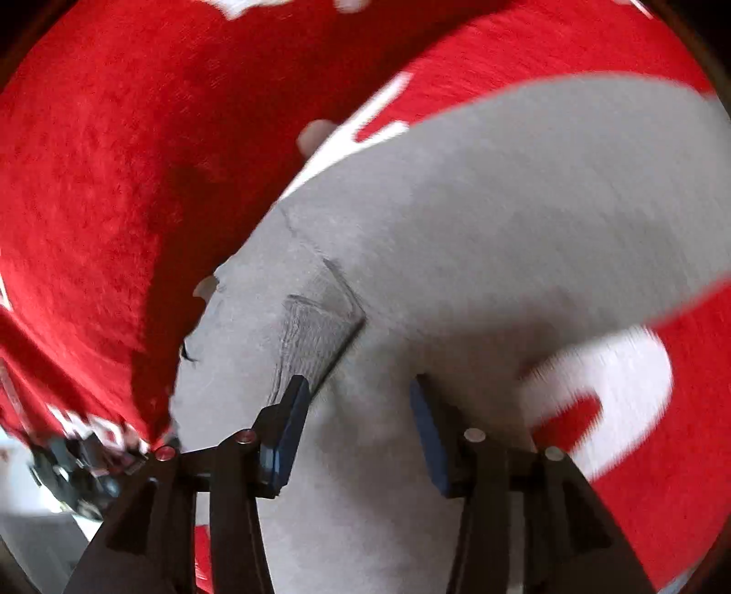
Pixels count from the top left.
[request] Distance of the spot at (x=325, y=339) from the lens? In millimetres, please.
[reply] 177 mm
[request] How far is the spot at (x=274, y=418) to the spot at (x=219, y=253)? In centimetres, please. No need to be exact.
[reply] 26 cm
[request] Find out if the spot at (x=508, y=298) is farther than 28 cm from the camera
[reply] no
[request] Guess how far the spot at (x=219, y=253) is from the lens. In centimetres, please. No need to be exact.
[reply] 30 cm
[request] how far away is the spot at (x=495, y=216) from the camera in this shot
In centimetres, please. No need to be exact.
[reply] 13 cm
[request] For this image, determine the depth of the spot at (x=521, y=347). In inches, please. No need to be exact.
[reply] 4 in
